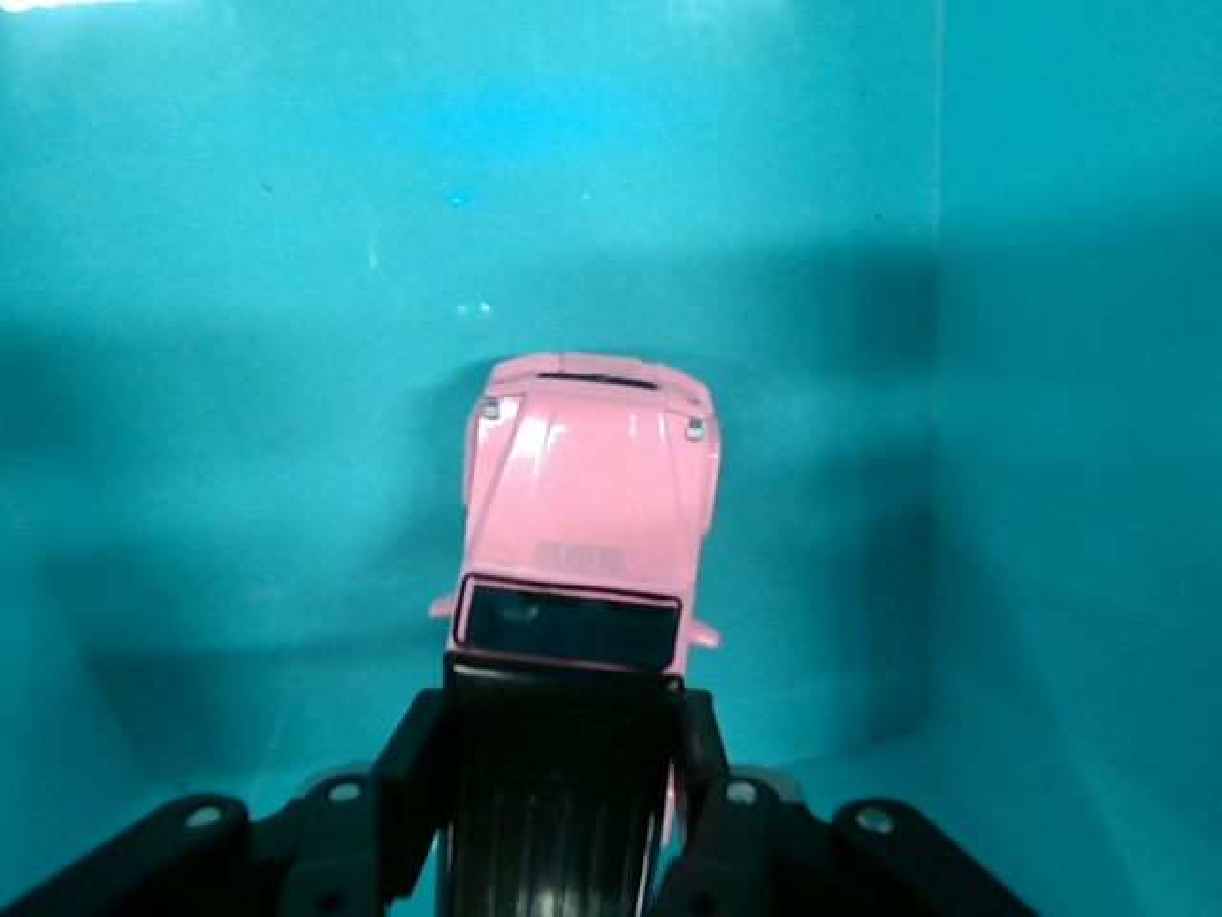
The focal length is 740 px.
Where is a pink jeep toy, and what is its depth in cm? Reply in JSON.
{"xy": [592, 449], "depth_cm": 15.5}
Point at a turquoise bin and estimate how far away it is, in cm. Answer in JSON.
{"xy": [919, 228], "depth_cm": 18.6}
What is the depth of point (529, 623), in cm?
14.8
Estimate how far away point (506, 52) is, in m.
0.155
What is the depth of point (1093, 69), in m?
0.139
